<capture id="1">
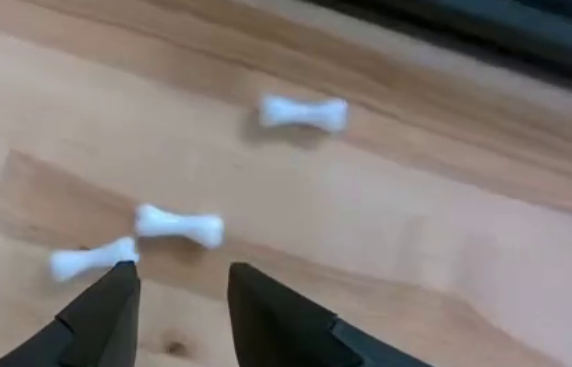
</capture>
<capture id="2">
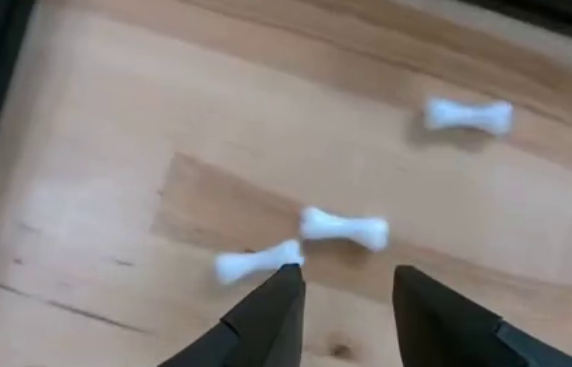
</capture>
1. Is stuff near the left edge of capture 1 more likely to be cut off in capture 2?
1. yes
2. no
2
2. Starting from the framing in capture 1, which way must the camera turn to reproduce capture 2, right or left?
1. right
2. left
2
